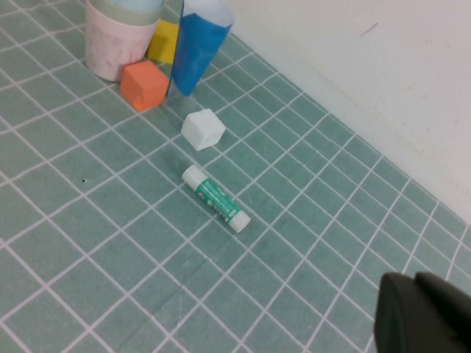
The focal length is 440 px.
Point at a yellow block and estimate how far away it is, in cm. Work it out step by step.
Location: (163, 45)
Edge pixels: (159, 60), (169, 22)
Apparent size = √((169 − 159)² + (60 − 22)²) = 39 px
Physical size ≈ 4.7 cm
Distance from the camera = focal length × physical size / apparent size = 440 × 4.7 / 39 = 53.0 cm
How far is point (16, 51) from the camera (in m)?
0.494
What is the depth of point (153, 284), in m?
0.389
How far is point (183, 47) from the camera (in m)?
0.479
